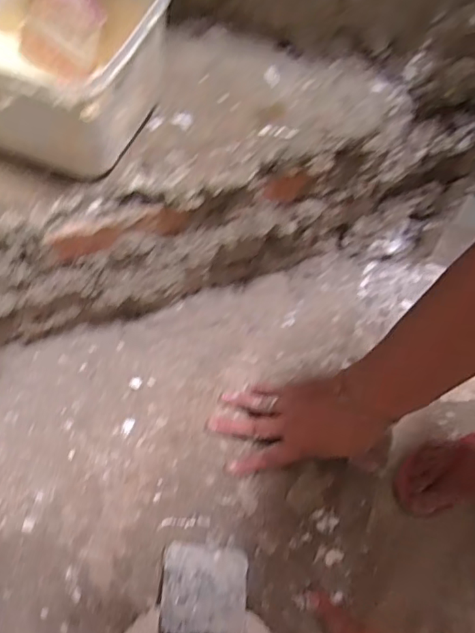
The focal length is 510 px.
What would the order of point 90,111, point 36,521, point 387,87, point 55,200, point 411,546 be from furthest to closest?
point 411,546, point 387,87, point 36,521, point 55,200, point 90,111

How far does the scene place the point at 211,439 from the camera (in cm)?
53.6

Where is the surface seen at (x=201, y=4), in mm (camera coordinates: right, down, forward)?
(-41, -262, 486)

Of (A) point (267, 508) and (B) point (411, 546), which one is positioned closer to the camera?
(A) point (267, 508)

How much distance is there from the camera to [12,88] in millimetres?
335

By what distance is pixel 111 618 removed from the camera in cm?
42.5

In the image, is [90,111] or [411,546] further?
[411,546]

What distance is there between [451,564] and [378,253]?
1.481ft

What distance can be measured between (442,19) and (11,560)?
1.918 ft

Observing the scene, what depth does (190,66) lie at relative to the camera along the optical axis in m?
0.49

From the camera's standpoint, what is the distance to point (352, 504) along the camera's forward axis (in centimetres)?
53.4

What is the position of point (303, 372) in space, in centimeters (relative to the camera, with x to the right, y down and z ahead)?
(6.3, 6.9, 59.8)

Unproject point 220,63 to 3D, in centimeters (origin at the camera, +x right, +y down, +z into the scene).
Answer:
(-2.6, -21.7, 49.6)

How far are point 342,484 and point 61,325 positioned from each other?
333 mm

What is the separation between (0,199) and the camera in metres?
0.39

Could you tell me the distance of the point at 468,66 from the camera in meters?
0.50

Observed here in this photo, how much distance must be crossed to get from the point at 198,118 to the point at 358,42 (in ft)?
0.48

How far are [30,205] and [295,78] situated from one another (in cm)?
25.7

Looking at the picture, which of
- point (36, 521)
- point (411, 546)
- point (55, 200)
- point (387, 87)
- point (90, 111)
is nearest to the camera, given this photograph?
point (90, 111)

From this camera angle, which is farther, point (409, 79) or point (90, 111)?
point (409, 79)

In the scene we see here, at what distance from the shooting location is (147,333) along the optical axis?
565mm

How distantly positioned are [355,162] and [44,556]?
0.47 m

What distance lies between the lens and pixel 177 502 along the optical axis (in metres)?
0.50
